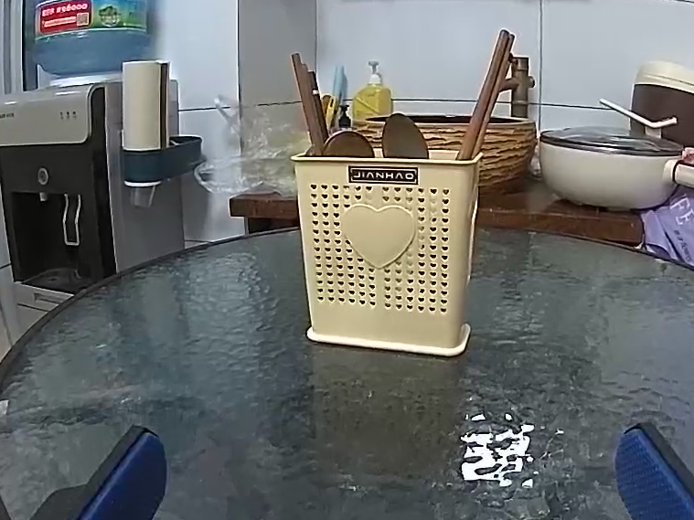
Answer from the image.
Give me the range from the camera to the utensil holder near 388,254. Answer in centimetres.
Roughly 43.8 cm
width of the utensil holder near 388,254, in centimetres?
Roughly 13.5 cm
